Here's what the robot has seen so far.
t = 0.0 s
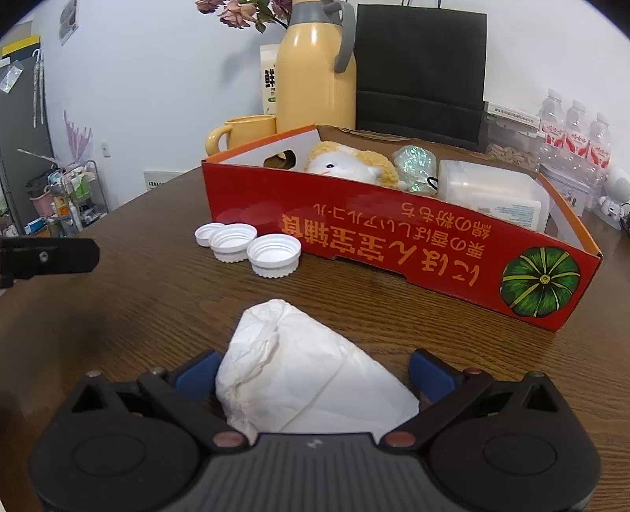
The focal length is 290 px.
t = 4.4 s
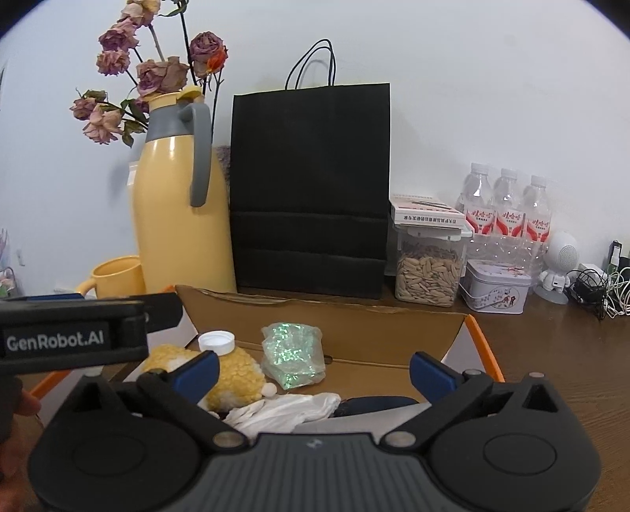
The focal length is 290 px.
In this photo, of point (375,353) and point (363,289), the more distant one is point (363,289).
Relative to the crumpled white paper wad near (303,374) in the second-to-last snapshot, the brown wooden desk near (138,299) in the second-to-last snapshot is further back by 3.2 inches.
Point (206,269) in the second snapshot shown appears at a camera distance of 14.4 inches.
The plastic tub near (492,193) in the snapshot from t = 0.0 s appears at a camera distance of 6.6 inches.
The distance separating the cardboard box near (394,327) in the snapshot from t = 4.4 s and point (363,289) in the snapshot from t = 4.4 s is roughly 7.0 inches.
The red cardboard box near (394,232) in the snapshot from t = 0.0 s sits 7.5 inches from the camera.
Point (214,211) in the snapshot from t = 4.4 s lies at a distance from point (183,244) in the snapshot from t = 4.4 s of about 2.3 inches.
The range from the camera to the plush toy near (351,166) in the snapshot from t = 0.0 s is 9.0 inches.
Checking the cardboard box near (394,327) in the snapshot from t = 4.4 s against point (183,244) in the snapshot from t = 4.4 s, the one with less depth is the cardboard box near (394,327) in the snapshot from t = 4.4 s.
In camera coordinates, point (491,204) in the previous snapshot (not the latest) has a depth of 6.7 inches.
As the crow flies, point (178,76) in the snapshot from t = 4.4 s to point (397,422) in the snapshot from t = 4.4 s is 19.0 inches.
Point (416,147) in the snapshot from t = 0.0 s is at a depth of 12.2 inches.
